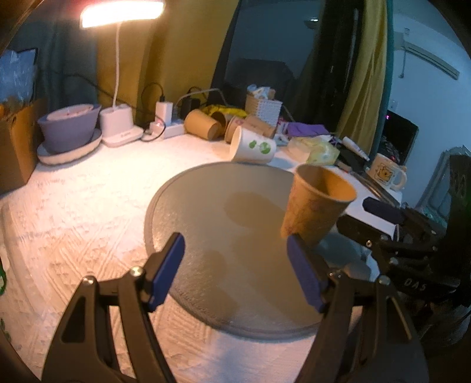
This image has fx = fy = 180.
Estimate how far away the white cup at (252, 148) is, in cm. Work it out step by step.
Actual size ≈ 6.0 cm
Endpoints: (247, 162), (258, 134)
Apparent size = √((258 - 247)² + (162 - 134)²) = 30 px
Distance = focal length · actual size / apparent size = 180 · 6.0 / 30 = 36.0 cm
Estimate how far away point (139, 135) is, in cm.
37.4
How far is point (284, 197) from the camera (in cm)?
28.6
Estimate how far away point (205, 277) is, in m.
0.151
